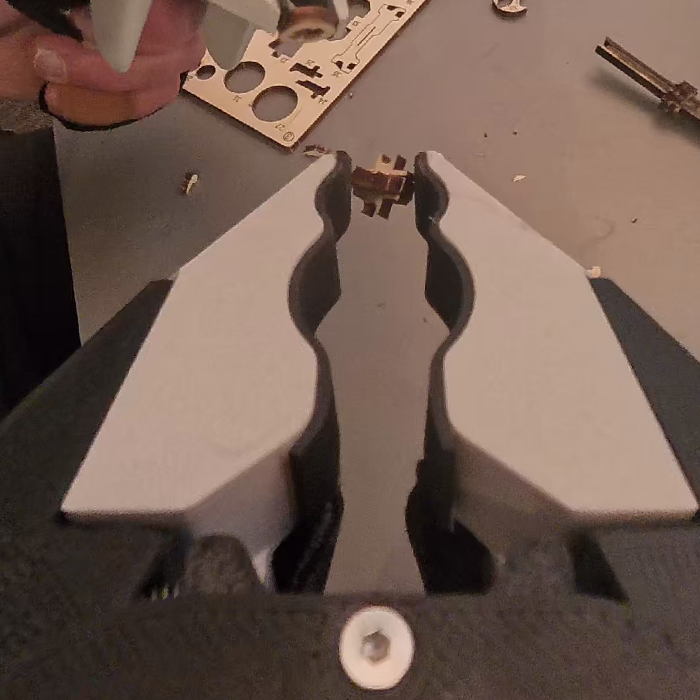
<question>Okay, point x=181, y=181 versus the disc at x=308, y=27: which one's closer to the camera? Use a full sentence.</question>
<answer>Looking at point x=181, y=181 and the disc at x=308, y=27, the camera sits closer to the disc at x=308, y=27.</answer>
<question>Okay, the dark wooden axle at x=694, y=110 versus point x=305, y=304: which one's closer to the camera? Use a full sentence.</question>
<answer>Looking at the dark wooden axle at x=694, y=110 and point x=305, y=304, the camera sits closer to point x=305, y=304.</answer>
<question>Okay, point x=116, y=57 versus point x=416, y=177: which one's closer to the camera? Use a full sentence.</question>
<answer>Looking at point x=116, y=57 and point x=416, y=177, the camera sits closer to point x=416, y=177.</answer>
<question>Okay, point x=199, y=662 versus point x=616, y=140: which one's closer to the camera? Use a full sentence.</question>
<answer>Looking at point x=199, y=662 and point x=616, y=140, the camera sits closer to point x=199, y=662.</answer>
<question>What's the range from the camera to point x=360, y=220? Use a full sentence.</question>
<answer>The depth at point x=360, y=220 is 9.6 inches.</answer>
